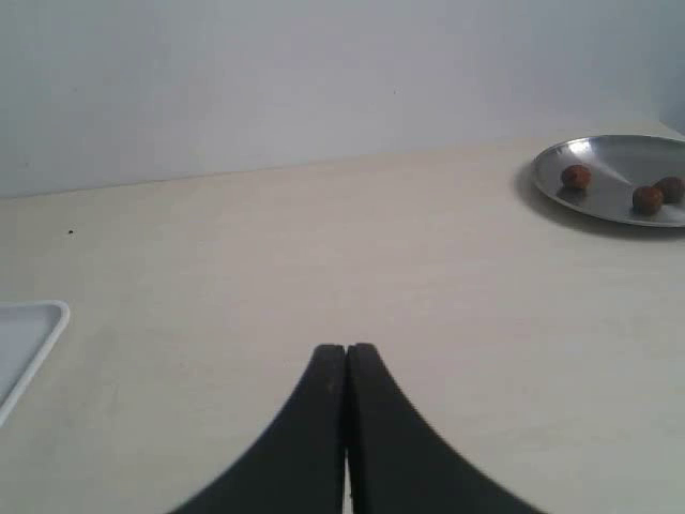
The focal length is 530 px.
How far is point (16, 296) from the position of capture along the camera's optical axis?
1.554ft

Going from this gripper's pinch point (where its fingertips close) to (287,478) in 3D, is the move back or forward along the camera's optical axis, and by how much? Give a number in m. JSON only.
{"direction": "back", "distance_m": 0.052}

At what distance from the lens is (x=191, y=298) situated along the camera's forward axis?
1.496 feet

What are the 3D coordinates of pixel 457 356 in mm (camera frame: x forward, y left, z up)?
(374, -83, -85)

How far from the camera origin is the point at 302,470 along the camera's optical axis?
7.0 cm

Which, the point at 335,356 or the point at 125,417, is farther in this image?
the point at 125,417

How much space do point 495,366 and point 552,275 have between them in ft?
0.392

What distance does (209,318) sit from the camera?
0.431 meters

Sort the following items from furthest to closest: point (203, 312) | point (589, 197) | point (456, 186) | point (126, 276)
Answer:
1. point (456, 186)
2. point (589, 197)
3. point (126, 276)
4. point (203, 312)

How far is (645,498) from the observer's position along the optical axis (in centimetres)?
27.7

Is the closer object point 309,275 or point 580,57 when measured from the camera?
point 309,275

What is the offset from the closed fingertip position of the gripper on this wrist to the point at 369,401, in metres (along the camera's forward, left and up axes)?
(-0.030, -0.003, 0.006)

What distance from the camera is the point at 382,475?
0.068 m

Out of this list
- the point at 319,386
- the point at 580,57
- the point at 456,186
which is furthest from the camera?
the point at 580,57

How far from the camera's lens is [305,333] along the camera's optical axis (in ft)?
1.334

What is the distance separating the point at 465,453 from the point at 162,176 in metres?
0.525

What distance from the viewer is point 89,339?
41.9cm

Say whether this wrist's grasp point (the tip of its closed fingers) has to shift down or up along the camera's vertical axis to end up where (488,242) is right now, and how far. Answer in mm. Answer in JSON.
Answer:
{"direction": "up", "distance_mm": 28}

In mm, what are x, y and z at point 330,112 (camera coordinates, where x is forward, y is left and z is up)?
(655, 13, 153)

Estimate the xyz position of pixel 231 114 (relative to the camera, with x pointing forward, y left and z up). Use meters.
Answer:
(0.646, 0.133, 0.149)

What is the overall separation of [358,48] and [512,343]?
390mm

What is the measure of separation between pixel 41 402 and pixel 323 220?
295mm

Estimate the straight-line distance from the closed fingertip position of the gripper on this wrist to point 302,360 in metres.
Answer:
0.270

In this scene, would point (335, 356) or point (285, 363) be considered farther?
point (285, 363)

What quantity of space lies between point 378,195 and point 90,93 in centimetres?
35.6

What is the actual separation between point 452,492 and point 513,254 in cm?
43.2

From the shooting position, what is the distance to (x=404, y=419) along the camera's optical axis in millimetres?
84
